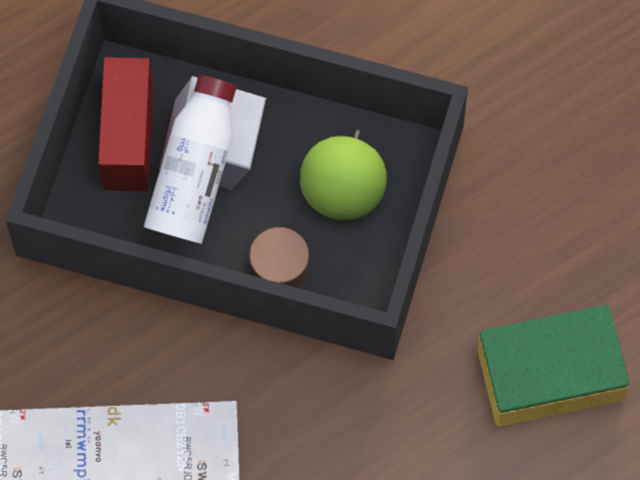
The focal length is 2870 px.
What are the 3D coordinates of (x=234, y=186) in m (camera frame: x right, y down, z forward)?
(-0.065, -0.041, 2.193)

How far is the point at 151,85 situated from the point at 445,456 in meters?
0.369

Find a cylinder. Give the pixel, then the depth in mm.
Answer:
(280, 257), 2159 mm

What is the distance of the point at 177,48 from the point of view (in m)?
2.224

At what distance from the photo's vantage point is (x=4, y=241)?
2194 mm

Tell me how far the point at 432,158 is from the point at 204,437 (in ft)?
0.941

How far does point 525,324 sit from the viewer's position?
2125 mm

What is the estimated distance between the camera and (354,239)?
219.0 centimetres

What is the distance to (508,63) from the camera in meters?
2.245

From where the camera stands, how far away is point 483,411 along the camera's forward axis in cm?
214.4

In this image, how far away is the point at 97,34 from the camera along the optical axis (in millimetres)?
2219

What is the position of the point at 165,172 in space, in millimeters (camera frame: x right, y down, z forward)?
(-114, -50, 2106)

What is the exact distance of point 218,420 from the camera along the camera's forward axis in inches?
83.63

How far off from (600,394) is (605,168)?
0.642 feet

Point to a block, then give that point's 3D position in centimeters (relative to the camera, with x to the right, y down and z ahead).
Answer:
[126, 124], at (-14.6, -8.7, 216.7)

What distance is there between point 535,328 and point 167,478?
294mm

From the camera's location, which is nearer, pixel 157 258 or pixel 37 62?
pixel 157 258
